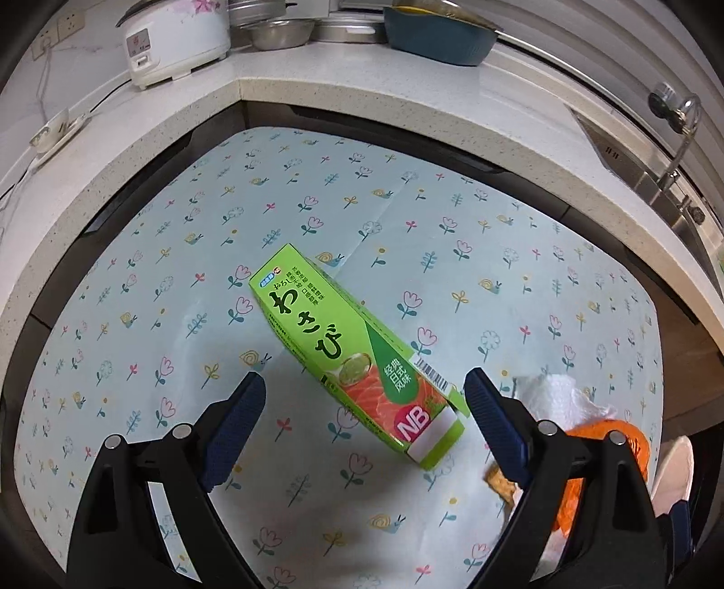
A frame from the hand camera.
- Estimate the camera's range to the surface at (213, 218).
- About 24.1 cm from the camera.
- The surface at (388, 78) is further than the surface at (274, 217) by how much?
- Approximately 5.7 cm.
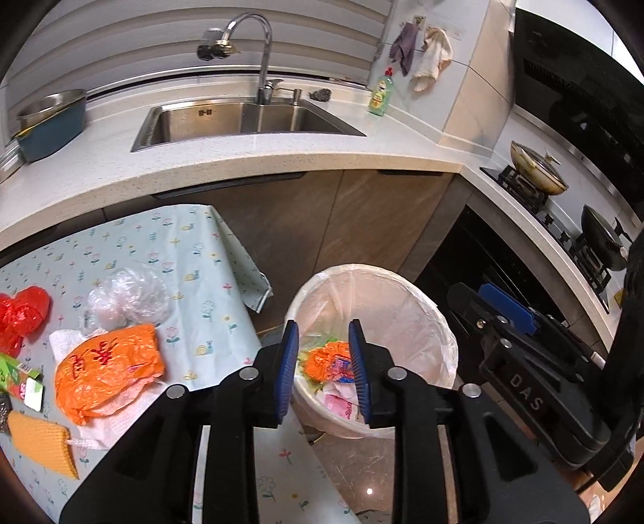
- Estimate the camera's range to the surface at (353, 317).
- About 45.2 cm from the camera.
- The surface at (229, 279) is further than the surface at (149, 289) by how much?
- Approximately 8.2 cm.
